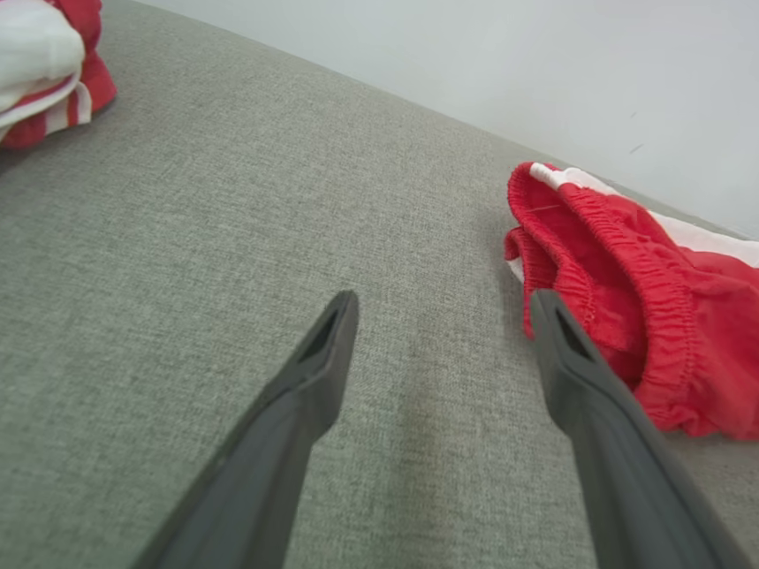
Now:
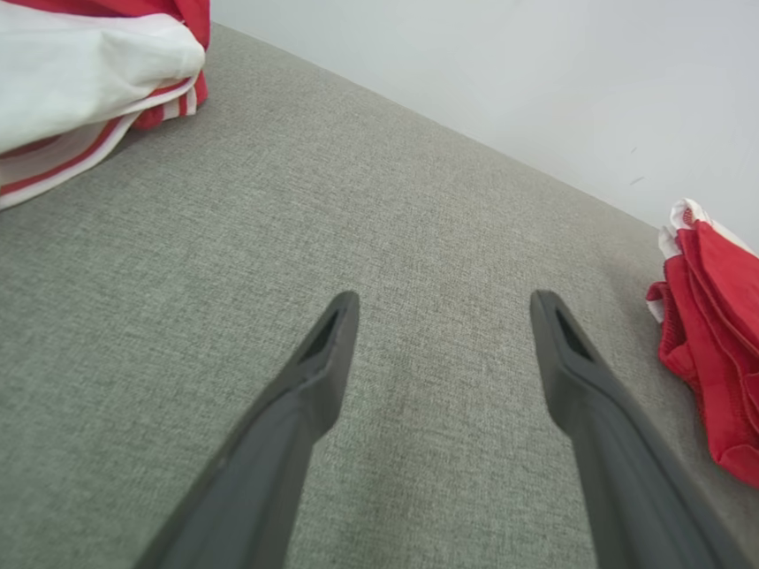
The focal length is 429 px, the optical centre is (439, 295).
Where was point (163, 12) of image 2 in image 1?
out of view
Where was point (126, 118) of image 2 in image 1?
out of view
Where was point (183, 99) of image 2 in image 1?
[72, 103]
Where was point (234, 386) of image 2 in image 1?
[131, 513]
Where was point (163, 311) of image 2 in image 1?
[31, 410]
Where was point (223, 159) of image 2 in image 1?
[131, 176]
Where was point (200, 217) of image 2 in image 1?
[91, 263]
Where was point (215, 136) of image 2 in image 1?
[121, 146]
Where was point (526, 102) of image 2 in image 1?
[510, 71]
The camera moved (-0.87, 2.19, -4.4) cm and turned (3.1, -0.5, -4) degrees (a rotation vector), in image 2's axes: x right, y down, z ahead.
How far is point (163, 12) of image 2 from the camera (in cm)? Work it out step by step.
Same point in image 1: out of view, so can't triangulate
Depth ≈ 18.9 cm
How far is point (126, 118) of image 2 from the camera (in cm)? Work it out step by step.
Same point in image 1: out of view, so can't triangulate
Depth ≈ 18.1 cm
